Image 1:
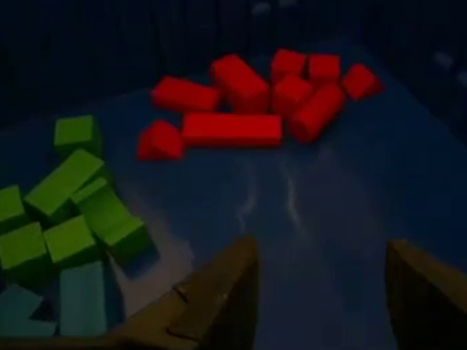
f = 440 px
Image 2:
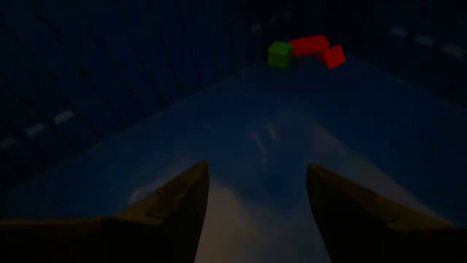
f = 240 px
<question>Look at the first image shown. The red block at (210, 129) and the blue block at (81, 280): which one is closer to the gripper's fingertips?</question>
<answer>The blue block.</answer>
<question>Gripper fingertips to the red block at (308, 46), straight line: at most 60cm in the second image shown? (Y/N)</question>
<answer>Y.</answer>
